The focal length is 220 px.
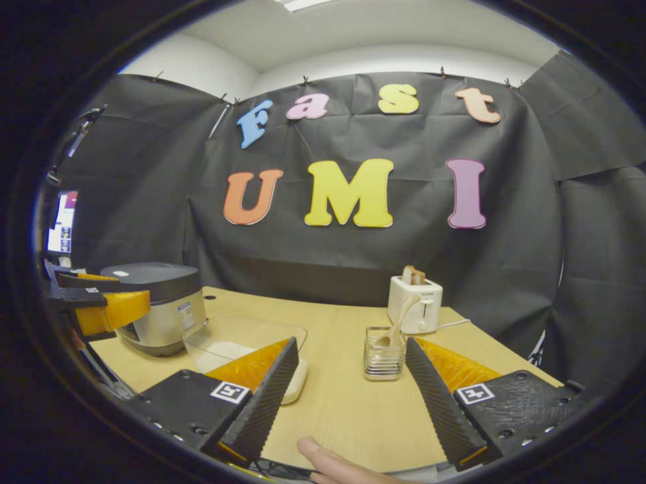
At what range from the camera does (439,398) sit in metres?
0.060

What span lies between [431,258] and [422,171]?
0.378 m

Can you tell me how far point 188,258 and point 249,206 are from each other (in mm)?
496

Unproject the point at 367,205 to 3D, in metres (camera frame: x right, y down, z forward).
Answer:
(0.164, -0.160, 0.817)

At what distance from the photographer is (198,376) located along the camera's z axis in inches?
2.62

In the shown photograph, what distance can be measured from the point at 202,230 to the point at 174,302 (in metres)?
0.781

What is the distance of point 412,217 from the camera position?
756mm

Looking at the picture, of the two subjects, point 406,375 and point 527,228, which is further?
point 527,228

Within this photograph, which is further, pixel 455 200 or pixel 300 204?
pixel 300 204

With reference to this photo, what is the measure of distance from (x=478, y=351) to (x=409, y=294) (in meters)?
0.263

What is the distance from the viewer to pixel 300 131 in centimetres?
96.0

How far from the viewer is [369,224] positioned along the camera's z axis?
81.1 cm

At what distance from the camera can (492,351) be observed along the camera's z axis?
37.0cm

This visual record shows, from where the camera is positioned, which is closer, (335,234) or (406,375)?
(406,375)

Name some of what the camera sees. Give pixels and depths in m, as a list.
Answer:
- wooden spoon (394, 331): 0.390 m

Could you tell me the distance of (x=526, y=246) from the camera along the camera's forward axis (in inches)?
22.79

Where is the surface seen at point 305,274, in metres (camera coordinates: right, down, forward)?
(-0.072, 0.145, 0.878)

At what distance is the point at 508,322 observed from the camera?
571 mm
